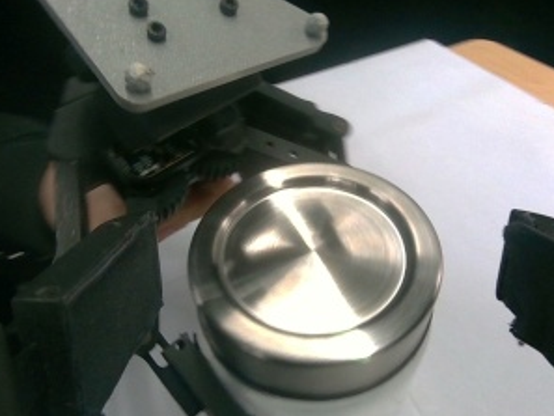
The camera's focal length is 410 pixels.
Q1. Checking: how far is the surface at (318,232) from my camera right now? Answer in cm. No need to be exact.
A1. The camera is 13 cm from the surface at (318,232).

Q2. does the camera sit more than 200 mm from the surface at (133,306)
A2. No

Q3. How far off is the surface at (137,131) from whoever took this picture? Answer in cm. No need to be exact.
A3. It's roughly 12 cm from the lens.

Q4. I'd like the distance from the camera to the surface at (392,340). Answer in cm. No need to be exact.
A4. Estimated at 11 cm.

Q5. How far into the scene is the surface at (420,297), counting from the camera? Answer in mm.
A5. 113 mm from the camera.

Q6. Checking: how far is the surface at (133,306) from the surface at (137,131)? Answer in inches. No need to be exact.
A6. About 2 in.

